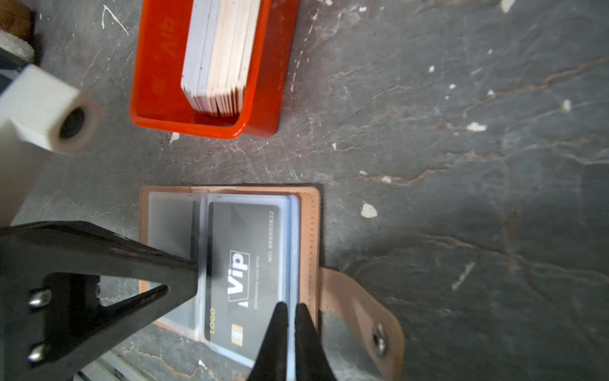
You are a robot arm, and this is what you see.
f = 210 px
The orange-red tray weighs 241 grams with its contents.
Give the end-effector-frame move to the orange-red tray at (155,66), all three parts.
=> 87 millimeters to the left, then 93 millimeters up, then 97 millimeters forward
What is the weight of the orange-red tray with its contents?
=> 241 grams
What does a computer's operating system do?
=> It manages the computer's hardware and lets other programs run on it.
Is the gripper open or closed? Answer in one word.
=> Open
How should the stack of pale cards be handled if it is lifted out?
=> Grip it by the edges, keeping it together.
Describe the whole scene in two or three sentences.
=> A card holder with clear sleeves and a tan border lies on a dark grey, cracked-looking surface, with a dark card marked "Vip" inside it. Above it is an orange-red tray holding a stack of pale cards. Black parts of the gripper reach in from the left and bottom edges.
